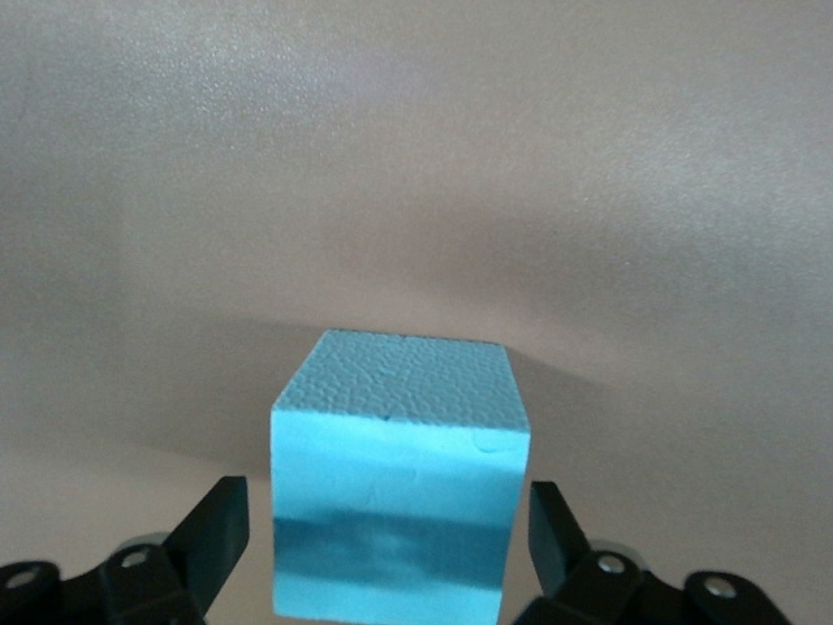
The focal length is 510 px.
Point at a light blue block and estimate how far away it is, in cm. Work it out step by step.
Pixel: (400, 432)
Edge pixels: (272, 470), (519, 490)
Size in pixels = √((519 − 272)² + (490 − 470)²) = 248 px
Actual size ≈ 5.8 cm
Distance from the camera = focal length × actual size ÷ size in pixels = 510 × 5.8 ÷ 248 = 11.9 cm
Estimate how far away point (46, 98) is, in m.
0.15
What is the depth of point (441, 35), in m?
0.14
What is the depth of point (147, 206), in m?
0.16
